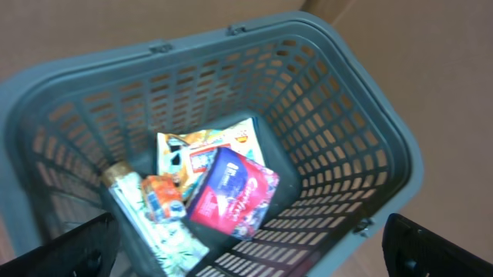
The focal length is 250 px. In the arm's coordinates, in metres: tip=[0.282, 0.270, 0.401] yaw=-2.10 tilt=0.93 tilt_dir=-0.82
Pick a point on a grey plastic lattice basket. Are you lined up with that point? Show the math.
Grey plastic lattice basket: pixel (271, 68)
Where the gripper would land if lowered straight down: (166, 243)
Offset right in the picture ~ 0.134 m
Offset up in the picture ~ 0.290 m
Picture right, in the arm's axes = (cos(yaw), sin(yaw)) = (cos(-2.10), sin(-2.10)) = (-0.505, -0.863)
Picture up, in the arm's axes = (-sin(yaw), cos(yaw)) = (0.863, -0.505)
Move = offset right * picture right + offset up * picture up = 0.134 * (-0.505, -0.863) + 0.290 * (0.863, -0.505) = (0.183, -0.262) m
Goal = tip + move = (0.282, 0.270) + (0.183, -0.262) = (0.465, 0.008) m
Length of the move = sqrt(0.183**2 + (-0.262)**2) = 0.320 m
Lined up (within 0.02 m)? 0.320 >= 0.02, so no
